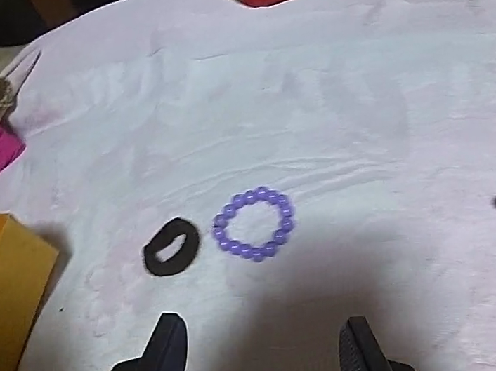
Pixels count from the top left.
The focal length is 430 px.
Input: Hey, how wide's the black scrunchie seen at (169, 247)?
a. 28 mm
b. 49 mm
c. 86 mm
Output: b. 49 mm
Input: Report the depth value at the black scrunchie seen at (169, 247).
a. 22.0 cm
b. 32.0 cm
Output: b. 32.0 cm
